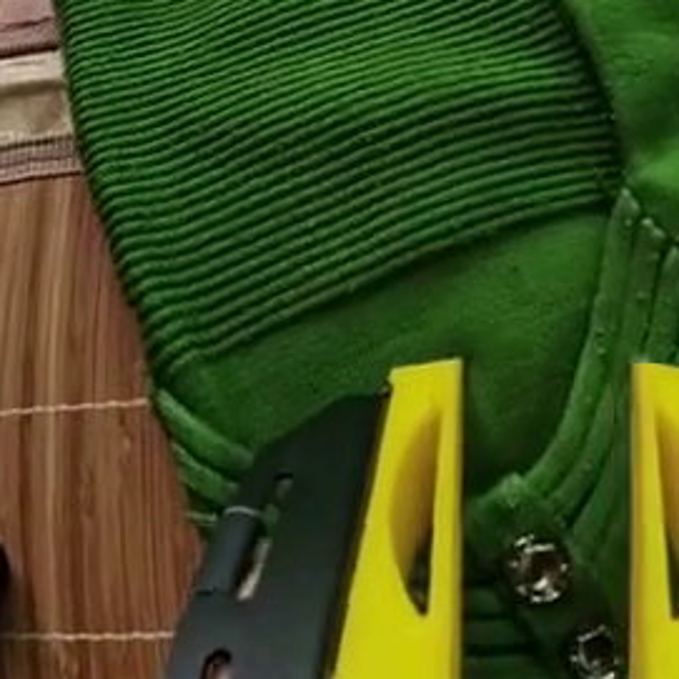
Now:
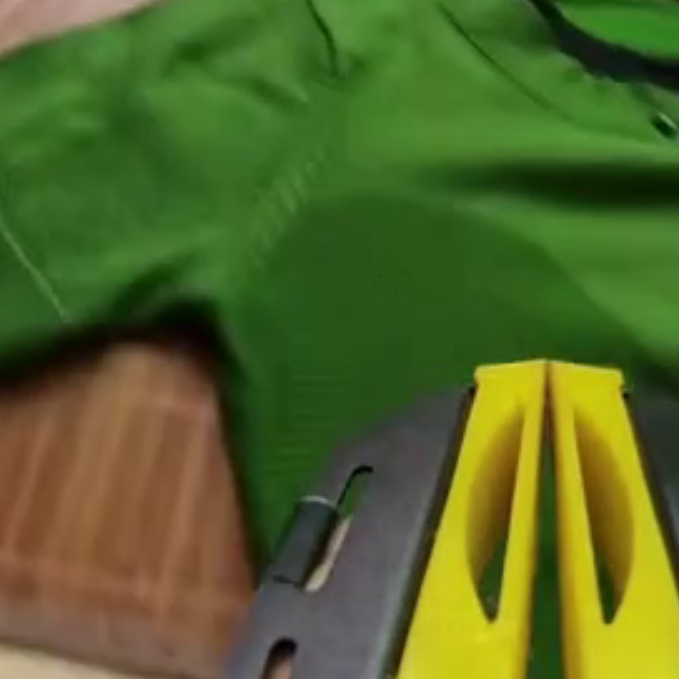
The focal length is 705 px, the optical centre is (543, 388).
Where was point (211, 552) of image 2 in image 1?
out of view
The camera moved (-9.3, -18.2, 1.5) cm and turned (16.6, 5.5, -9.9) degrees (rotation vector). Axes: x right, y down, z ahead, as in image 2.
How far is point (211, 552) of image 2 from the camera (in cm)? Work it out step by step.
Match in image 1: out of view, so can't triangulate
Depth: about 20.3 cm
